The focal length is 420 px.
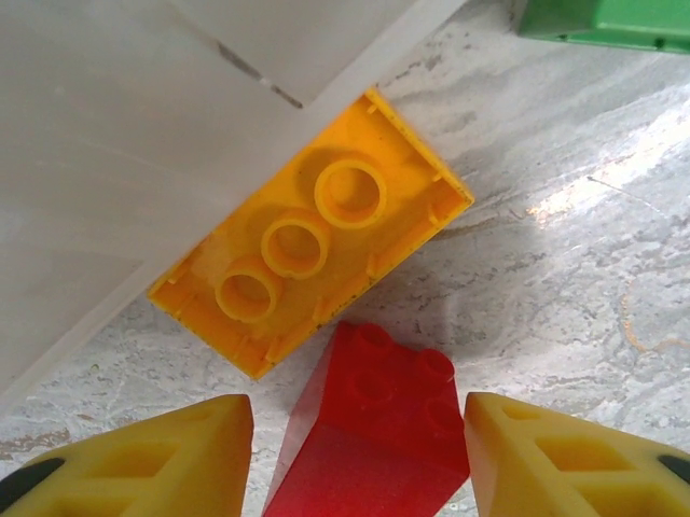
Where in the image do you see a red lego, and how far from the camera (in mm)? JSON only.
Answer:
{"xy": [372, 431], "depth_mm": 75}

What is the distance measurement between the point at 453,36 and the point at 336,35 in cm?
3.7

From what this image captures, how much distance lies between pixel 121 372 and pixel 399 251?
9.1cm

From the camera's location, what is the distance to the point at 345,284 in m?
0.087

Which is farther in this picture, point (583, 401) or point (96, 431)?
point (96, 431)

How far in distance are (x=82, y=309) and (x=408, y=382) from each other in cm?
6.2

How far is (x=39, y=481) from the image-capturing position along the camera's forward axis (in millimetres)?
58

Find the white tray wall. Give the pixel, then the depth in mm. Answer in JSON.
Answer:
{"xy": [129, 129], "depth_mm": 44}

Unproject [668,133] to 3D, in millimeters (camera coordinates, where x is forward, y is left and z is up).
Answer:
(78, -60, 24)

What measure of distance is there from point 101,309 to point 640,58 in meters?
0.103

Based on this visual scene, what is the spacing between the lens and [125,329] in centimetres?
11.3

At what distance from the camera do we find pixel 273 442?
4.98 inches

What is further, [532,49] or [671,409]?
[671,409]

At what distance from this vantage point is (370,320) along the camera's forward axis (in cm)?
10.4

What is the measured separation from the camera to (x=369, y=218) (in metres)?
0.078

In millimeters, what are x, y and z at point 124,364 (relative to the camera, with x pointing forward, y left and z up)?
(119, 64, -30)

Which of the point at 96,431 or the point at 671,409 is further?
the point at 96,431

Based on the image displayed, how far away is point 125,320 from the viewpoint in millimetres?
112

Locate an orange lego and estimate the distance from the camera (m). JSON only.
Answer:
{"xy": [313, 232], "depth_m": 0.081}

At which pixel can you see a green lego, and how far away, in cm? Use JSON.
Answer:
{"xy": [604, 21], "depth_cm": 4.7}

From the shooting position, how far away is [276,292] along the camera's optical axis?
0.088 meters
